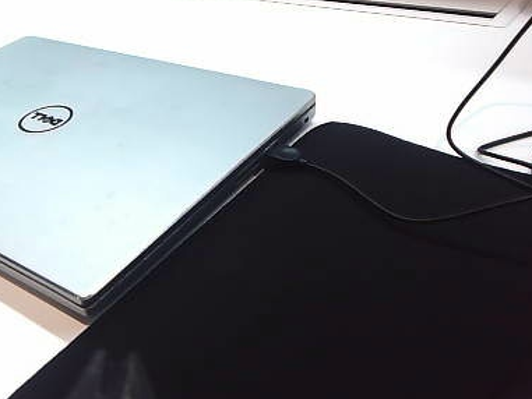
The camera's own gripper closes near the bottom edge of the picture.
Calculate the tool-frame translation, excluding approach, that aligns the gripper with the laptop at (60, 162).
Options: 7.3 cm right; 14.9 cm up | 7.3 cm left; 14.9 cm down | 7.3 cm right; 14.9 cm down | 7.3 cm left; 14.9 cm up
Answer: 7.3 cm left; 14.9 cm down
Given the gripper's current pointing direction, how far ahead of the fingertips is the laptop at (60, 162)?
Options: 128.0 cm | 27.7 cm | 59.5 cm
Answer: 27.7 cm
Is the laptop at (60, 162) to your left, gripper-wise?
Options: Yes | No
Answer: Yes
